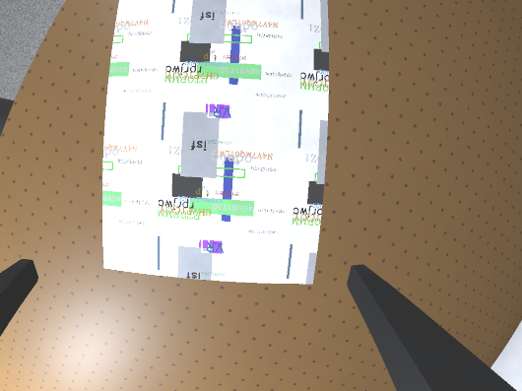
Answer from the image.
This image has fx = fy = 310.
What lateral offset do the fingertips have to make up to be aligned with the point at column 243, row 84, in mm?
32 millimetres to the right to line up with the point at column 243, row 84.

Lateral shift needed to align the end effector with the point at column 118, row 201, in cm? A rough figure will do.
About 9 centimetres to the left.

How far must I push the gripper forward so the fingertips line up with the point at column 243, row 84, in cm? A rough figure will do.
Approx. 22 centimetres.

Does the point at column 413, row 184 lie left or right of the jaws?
I'd say right.

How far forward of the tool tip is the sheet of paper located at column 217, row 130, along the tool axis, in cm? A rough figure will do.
Close to 21 centimetres.

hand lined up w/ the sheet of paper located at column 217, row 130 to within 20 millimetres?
Yes

